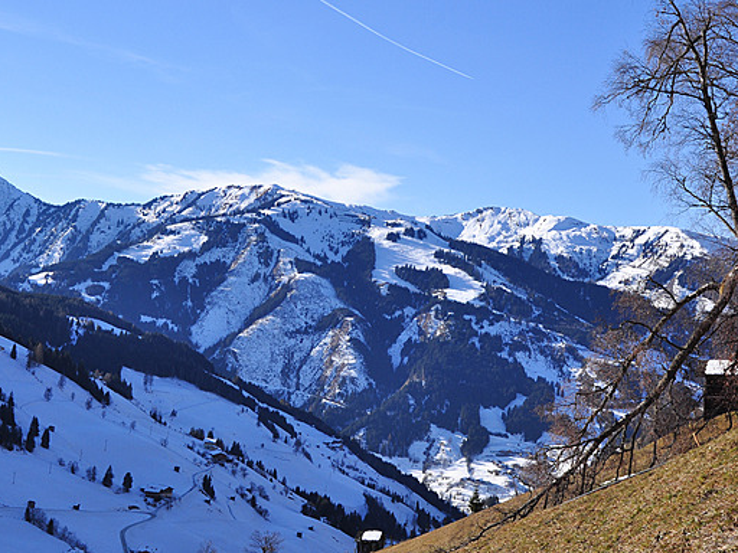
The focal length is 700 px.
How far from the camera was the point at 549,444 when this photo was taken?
58.8 feet

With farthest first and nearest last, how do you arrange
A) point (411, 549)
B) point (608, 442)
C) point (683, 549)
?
point (411, 549) → point (608, 442) → point (683, 549)

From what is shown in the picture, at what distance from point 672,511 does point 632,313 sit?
5.02 m

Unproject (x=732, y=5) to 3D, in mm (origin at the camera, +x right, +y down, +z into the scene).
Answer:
(8958, -6676, 16877)

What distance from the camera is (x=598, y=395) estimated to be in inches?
676

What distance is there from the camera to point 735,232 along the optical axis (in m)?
17.9

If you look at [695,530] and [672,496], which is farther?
[672,496]

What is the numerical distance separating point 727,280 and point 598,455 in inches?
204

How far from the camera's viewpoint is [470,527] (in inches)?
2215

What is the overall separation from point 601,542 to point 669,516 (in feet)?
6.11

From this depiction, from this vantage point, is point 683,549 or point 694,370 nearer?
point 683,549

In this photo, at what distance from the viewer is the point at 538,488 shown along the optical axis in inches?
831

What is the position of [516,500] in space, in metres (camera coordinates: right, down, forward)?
(12.37, 18.68, 57.83)

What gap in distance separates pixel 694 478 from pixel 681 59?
10.6m

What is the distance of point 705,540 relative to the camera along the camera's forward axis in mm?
13439

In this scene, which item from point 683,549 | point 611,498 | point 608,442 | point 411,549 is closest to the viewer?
point 683,549

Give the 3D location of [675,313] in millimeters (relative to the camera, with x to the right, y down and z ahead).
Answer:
(7364, 883, 16524)

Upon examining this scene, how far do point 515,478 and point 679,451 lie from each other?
23.1 ft

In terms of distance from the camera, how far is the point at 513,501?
58.9 meters

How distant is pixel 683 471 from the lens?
18.0m

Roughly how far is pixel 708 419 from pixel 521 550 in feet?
25.6

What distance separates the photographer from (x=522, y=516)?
19.2 meters

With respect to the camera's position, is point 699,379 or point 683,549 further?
point 699,379
